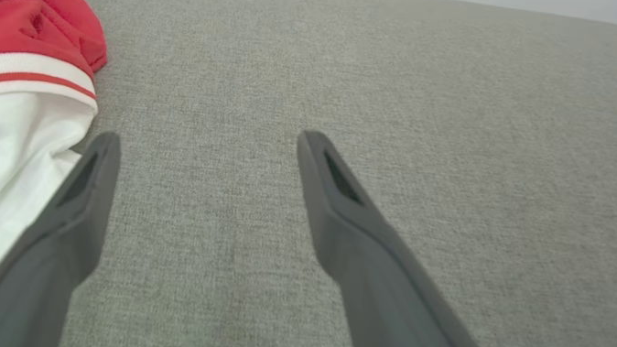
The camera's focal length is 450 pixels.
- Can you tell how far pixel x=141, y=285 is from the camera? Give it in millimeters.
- I'd say 168 mm.
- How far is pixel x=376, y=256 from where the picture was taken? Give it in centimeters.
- Somewhere near 8.0 cm.
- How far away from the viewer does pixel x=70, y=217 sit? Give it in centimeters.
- About 7.5 cm.
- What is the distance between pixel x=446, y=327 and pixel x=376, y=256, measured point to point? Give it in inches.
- Around 0.6 in.
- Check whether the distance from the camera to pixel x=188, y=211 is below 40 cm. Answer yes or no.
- yes
